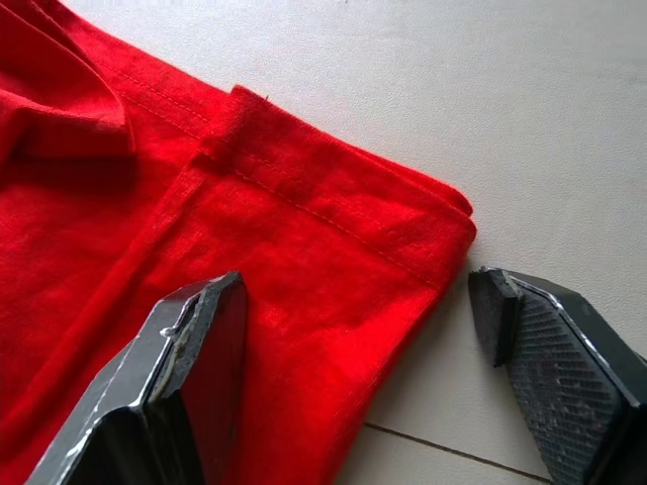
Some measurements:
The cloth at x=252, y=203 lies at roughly 108 mm from the camera.
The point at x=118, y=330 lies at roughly 95 mm from the camera.
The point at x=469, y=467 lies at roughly 88 mm from the camera.
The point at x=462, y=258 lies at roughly 99 mm from the camera.
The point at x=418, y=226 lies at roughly 101 mm from the camera.
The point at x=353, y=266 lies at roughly 102 mm from the camera.
